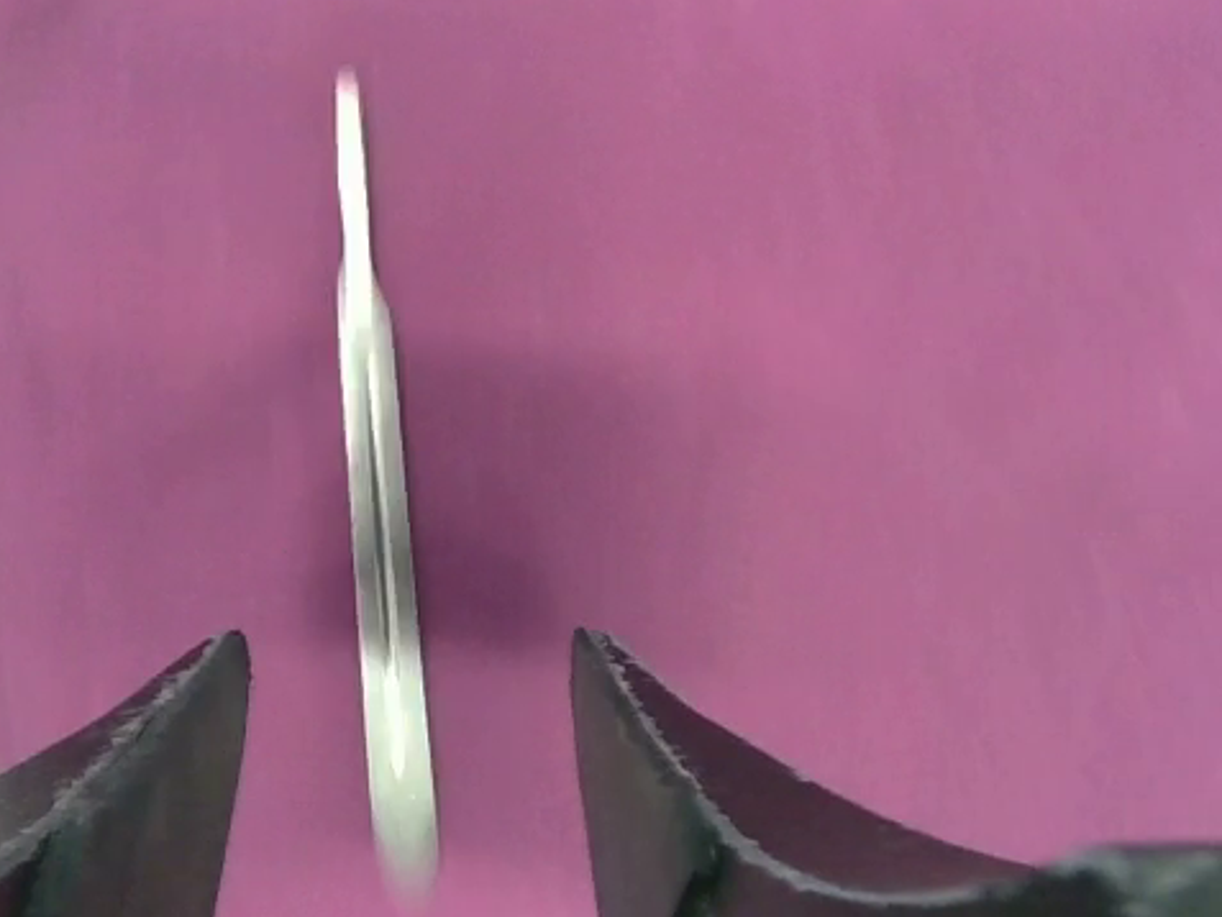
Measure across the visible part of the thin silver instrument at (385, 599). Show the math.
Actual size ≈ 14.4 cm
Endpoints: (342, 72), (410, 892)
Size in the image = √((410 - 342)² + (892 - 72)²) = 823 px
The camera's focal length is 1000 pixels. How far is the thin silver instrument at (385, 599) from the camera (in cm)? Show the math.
Distance = focal length · actual size / size in the image = 1000 · 14.4 / 823 = 17.5 cm
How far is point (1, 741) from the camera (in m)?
0.190
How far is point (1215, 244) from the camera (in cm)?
14.3
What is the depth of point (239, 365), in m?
0.163
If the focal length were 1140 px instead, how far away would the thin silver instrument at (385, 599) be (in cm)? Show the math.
Distance = focal length · actual size / size in the image = 1140 · 14.4 / 823 = 19.9 cm
